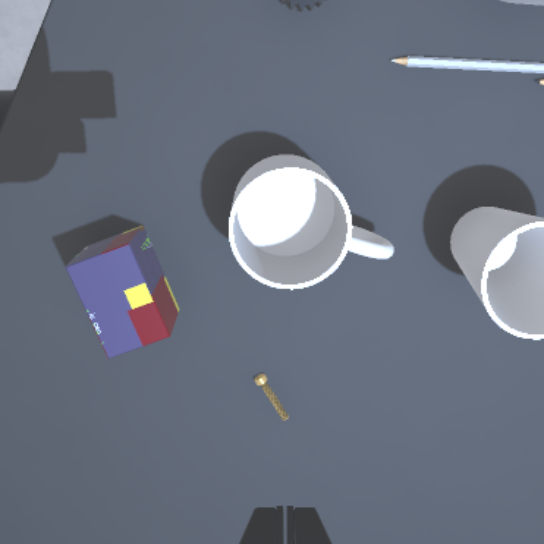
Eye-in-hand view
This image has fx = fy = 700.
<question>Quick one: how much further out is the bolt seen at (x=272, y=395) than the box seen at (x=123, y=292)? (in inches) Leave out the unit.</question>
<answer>3.2</answer>
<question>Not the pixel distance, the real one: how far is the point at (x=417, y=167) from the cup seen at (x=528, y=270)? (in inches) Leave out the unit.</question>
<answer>4.3</answer>
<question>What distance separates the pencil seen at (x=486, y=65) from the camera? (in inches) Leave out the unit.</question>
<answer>19.1</answer>
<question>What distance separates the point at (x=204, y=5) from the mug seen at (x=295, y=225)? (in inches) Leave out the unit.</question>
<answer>6.5</answer>
